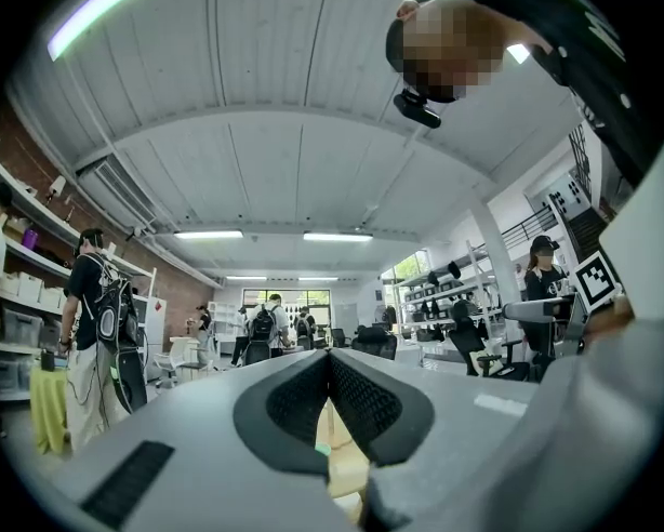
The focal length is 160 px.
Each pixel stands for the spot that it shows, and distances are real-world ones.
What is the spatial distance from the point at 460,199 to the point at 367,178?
70.22 inches

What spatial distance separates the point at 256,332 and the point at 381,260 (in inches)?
158.92

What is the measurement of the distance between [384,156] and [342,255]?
2965 mm

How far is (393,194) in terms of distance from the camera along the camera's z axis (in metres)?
2.304

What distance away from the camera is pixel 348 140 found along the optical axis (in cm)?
150.3

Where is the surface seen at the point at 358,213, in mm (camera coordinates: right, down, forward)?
(462, -916, 2754)

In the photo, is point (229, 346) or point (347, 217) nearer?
point (347, 217)

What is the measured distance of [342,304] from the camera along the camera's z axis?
6037 mm

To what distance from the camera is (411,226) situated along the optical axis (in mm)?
3178

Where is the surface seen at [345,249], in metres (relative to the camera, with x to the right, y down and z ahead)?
(0.338, -0.420, 4.056)

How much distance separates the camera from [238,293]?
549.3 cm

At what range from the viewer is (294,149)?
62.13 inches

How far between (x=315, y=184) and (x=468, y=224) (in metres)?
7.141

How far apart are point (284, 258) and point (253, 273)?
4.325 ft

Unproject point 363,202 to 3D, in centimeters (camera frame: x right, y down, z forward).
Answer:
(51.2, -101.7, 250.0)

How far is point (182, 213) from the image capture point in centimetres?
223.2

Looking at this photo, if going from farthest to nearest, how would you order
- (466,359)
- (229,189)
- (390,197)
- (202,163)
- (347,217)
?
(347,217) → (390,197) → (229,189) → (202,163) → (466,359)

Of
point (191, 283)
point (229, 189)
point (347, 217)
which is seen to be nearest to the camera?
point (229, 189)

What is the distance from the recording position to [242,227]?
2755 mm

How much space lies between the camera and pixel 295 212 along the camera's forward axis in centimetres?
263.8

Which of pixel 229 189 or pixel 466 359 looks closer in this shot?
pixel 466 359

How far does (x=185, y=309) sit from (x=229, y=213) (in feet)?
11.926

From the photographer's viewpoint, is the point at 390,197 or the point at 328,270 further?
the point at 328,270
